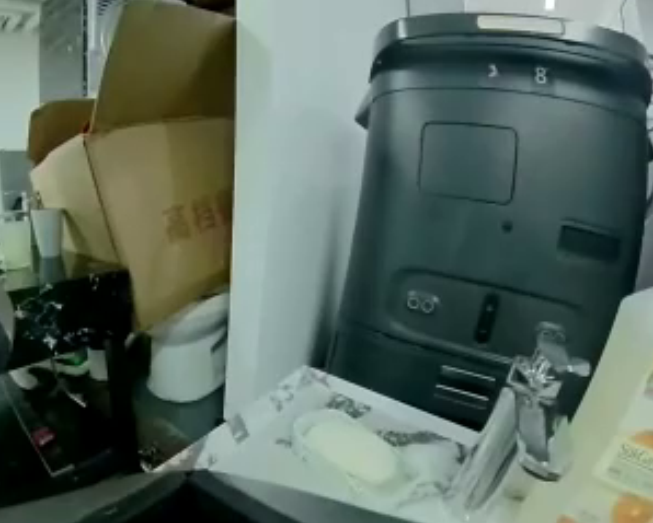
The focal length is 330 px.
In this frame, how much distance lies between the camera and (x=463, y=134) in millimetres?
573

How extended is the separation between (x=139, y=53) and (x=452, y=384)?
81.7 cm

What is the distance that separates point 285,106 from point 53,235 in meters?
0.61

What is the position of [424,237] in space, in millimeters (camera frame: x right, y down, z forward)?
(173, -43, 625)

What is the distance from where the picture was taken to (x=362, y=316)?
0.71 meters

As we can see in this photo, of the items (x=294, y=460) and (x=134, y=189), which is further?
(x=134, y=189)

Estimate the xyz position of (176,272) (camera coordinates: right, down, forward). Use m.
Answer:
(-0.347, 0.020, 0.728)

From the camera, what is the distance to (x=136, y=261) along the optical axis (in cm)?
63.4

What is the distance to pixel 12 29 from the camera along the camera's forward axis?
1.66 meters

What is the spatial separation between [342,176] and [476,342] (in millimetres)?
587

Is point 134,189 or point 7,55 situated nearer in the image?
point 134,189

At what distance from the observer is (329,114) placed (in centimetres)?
87.0

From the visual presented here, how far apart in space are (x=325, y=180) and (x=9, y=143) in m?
2.81

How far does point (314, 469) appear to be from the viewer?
0.30 meters

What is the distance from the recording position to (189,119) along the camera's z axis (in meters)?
0.74

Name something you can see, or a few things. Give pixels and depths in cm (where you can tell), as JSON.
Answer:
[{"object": "soap dish", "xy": [351, 456], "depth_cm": 31.6}, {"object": "orange-labelled soap bottle", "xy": [636, 421]}]

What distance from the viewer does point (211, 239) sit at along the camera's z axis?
0.82 meters

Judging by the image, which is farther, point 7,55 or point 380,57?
point 7,55
